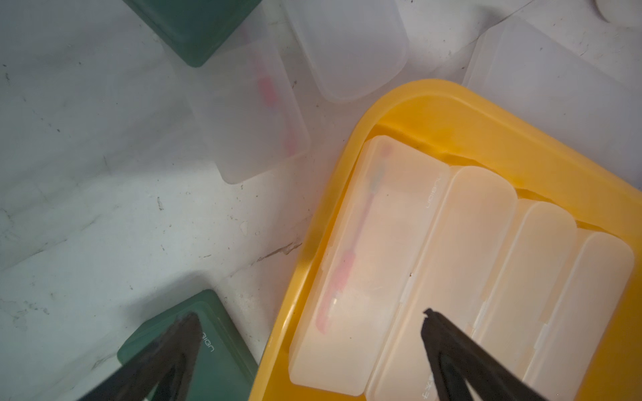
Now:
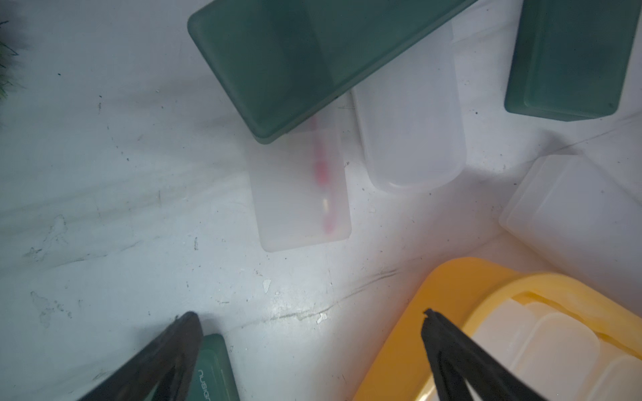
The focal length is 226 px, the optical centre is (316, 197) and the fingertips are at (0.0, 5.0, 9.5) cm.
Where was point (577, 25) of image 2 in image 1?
out of view
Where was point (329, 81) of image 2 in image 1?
out of view
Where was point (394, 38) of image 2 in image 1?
out of view
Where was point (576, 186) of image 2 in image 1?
[517, 49]
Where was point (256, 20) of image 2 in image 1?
out of view
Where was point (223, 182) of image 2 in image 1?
[171, 132]
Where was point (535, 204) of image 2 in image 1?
[482, 77]
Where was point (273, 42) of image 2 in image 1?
out of view
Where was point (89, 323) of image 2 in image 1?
[70, 314]
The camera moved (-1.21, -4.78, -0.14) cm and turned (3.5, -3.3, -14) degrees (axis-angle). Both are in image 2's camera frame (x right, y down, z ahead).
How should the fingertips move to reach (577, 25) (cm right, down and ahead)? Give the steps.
Match in image 1: out of view, so can't triangulate
Estimated depth: about 15.9 cm
Right of the camera: about 18.5 cm
Down from the camera: about -11.4 cm
From the fingertips = (right, down, depth) - fingertips = (18.5, -11.4, 15.9) - (0.0, 5.0, 9.5) = (18.5, -16.4, 6.4) cm
Between the fingers? no
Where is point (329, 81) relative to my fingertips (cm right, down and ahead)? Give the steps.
Match in image 1: out of view, so can't triangulate
Estimated depth: about 13.2 cm
Right of the camera: about 0.8 cm
Down from the camera: about -6.4 cm
From the fingertips = (right, down, depth) - fingertips = (0.8, -6.4, 13.2) - (0.0, 5.0, 9.5) = (0.8, -11.4, 3.7) cm
Between the fingers? no
